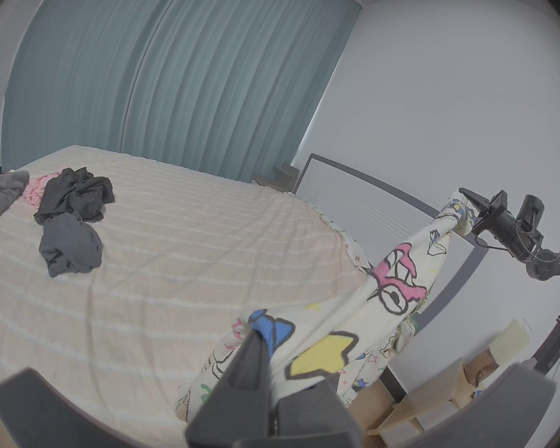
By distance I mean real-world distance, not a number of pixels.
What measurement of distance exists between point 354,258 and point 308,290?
0.451m

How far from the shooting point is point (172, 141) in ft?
4.338

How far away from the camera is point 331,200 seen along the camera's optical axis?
1.267 m

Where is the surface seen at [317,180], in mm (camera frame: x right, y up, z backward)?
(317, 371, -1447)

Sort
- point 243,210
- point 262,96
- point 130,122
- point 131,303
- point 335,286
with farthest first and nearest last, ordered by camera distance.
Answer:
point 262,96 → point 130,122 → point 243,210 → point 335,286 → point 131,303

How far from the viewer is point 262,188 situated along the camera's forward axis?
4.679 feet

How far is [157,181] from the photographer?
0.819 m

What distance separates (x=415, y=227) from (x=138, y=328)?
1073 mm

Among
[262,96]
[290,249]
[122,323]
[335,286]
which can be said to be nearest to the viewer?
[122,323]

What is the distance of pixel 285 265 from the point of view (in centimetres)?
62.2

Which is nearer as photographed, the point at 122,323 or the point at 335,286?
the point at 122,323

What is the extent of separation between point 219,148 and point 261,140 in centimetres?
42.7

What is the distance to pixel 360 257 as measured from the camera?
90.4 cm

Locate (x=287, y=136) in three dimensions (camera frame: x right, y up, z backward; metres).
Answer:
(0.087, 0.934, -1.766)

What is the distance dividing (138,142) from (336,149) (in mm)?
1708

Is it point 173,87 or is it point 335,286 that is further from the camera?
point 173,87

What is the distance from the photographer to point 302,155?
5.698ft

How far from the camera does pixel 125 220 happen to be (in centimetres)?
46.1

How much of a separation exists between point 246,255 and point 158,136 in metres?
1.458

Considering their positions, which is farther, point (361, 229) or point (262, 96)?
point (262, 96)

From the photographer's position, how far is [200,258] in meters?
0.484

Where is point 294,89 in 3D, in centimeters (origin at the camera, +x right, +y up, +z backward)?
(15.9, 133.5, -149.3)

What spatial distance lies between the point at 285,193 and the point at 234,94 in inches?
40.59
